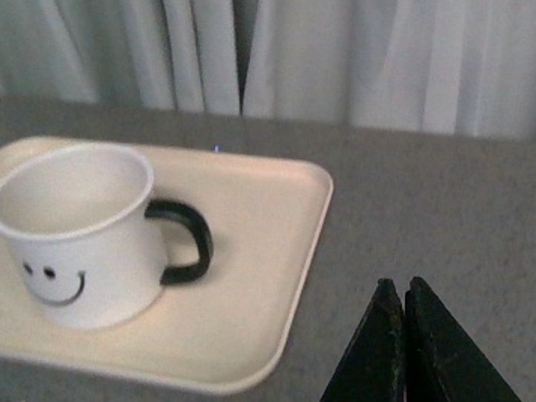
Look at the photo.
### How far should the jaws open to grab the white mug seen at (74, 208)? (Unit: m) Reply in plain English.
The estimated width of the white mug seen at (74, 208) is 0.083 metres.

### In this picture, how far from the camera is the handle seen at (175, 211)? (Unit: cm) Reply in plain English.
The depth of the handle seen at (175, 211) is 35.2 centimetres.

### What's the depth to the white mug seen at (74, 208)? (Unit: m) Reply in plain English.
The estimated depth of the white mug seen at (74, 208) from the camera is 0.389 metres.

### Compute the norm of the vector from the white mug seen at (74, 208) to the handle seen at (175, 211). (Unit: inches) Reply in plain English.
The estimated distance from the handle seen at (175, 211) to the white mug seen at (74, 208) is 3.4 inches.

